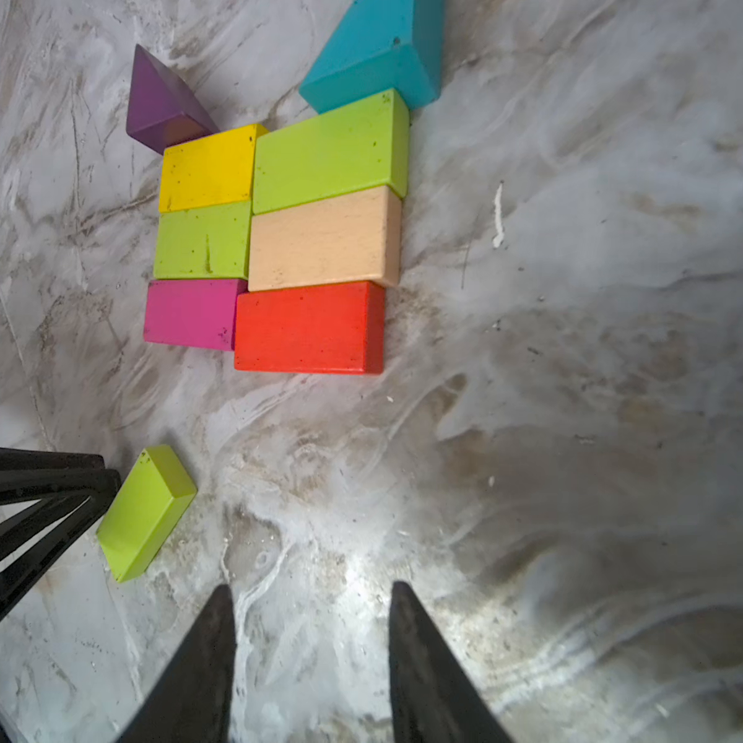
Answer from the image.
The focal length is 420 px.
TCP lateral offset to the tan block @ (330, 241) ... right: 0.005 metres
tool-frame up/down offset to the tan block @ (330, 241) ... up: 0.060 metres
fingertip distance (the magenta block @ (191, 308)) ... 0.129 metres
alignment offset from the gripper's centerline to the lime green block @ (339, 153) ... right: 0.008 metres and up: 0.086 metres
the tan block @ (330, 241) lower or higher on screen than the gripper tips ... higher
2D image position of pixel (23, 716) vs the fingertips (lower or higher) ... lower
